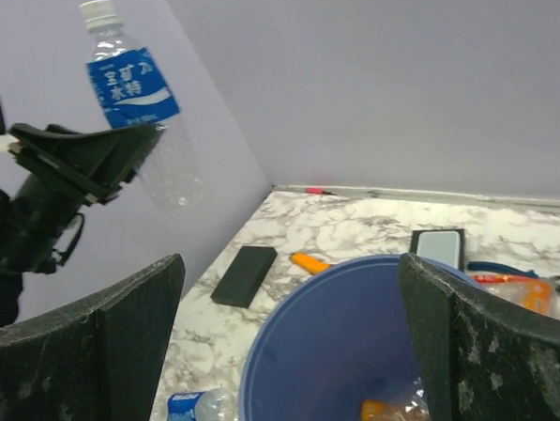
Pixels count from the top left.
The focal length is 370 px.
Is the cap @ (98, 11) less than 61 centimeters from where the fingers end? Yes.
